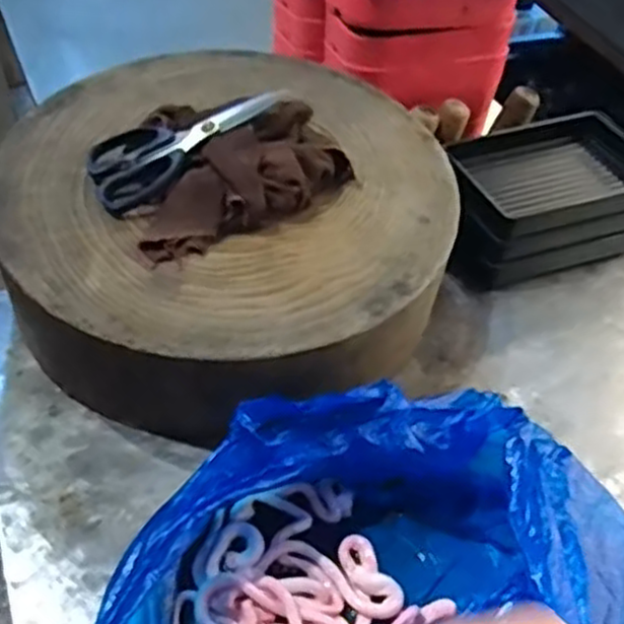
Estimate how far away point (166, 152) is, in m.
0.625
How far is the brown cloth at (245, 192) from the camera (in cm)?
63.1
